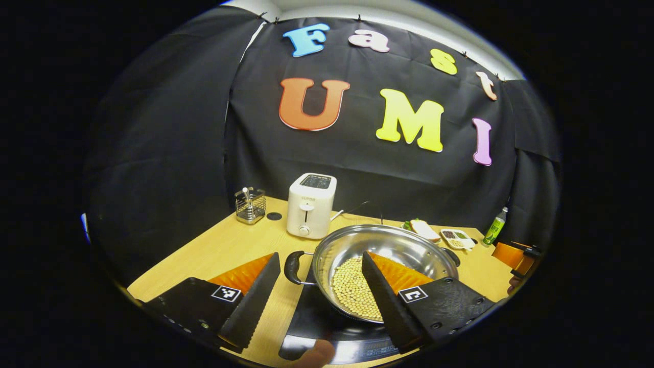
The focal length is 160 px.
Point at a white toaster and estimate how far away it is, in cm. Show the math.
Pixel: (312, 190)
Edges: (288, 201), (331, 208)
Apparent span = √((331 - 288)² + (208 - 201)²) = 44 px
Real span ≈ 12.0 cm
Distance = focal length · real span / apparent span = 160 · 12.0 / 44 = 43.6 cm
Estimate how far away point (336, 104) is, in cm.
69.3
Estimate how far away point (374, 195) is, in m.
0.777
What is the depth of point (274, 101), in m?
0.705
